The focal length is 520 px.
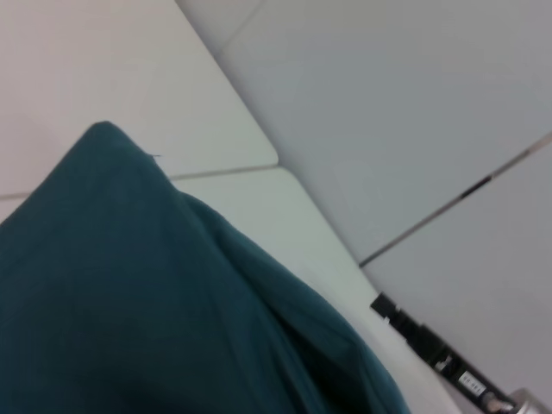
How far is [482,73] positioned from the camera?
0.574 m

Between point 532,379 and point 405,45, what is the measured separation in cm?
41.1

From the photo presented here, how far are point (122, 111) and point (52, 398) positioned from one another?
31.7cm

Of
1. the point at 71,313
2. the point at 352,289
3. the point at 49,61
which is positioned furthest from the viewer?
the point at 352,289

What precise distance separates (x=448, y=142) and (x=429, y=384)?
0.288 metres

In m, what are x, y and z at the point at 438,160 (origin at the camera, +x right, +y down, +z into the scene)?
(0.197, -0.058, 0.618)

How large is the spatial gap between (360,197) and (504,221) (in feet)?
0.571

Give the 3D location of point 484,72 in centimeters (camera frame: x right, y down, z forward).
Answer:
(23.1, -14.8, 57.3)

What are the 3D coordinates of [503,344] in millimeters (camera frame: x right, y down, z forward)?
(270, 157, 616)

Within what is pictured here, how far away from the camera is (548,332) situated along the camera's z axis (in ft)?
1.925

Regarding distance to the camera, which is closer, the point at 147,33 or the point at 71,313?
the point at 71,313

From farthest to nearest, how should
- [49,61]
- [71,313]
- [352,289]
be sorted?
[352,289] → [49,61] → [71,313]

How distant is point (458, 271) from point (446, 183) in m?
0.106

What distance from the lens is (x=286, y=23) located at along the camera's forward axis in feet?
2.302

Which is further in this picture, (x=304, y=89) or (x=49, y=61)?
(x=304, y=89)

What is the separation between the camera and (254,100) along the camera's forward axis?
0.755 m

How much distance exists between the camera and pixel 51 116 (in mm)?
475

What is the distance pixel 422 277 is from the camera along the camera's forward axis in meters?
0.656

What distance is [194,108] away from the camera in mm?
656

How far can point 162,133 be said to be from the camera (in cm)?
57.8

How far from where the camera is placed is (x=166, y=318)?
0.384 m

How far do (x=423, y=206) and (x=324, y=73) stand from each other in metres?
0.212

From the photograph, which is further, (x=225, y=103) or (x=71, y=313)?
(x=225, y=103)
